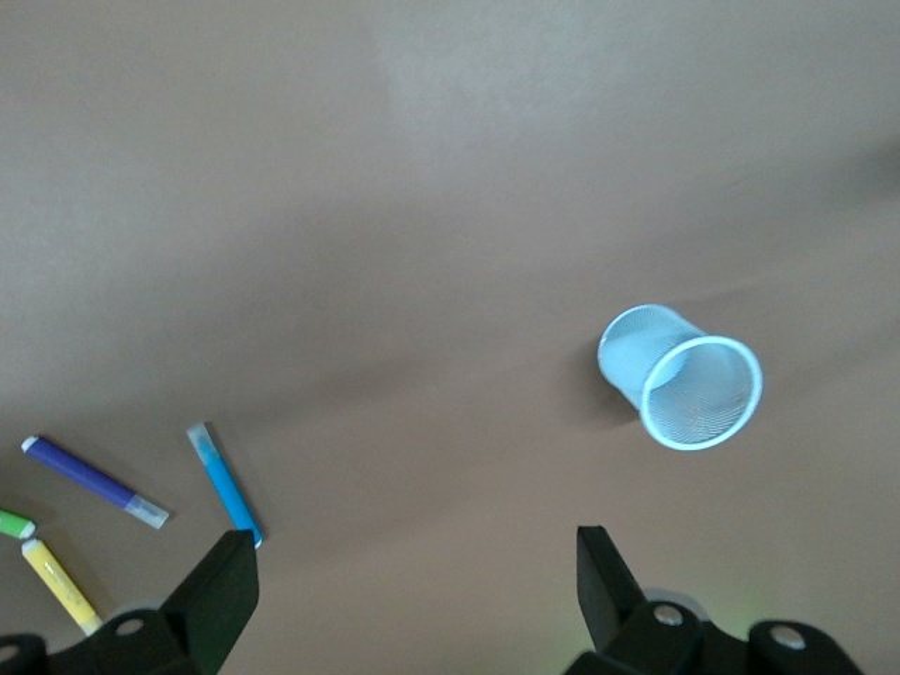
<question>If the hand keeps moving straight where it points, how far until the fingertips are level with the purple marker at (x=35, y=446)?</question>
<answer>roughly 0.289 metres</answer>
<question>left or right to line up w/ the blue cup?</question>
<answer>right</answer>
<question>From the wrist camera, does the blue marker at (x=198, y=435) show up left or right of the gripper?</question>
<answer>left</answer>
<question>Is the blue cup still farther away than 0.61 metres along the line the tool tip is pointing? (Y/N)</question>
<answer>N</answer>
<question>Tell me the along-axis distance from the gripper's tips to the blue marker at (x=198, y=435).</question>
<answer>roughly 0.303 metres</answer>
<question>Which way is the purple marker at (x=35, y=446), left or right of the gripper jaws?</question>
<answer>left</answer>
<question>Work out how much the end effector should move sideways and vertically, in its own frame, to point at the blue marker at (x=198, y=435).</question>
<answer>0.207 metres to the left, 0.058 metres down</answer>
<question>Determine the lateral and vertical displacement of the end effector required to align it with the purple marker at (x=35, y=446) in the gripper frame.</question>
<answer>0.339 metres to the left, 0.064 metres down</answer>
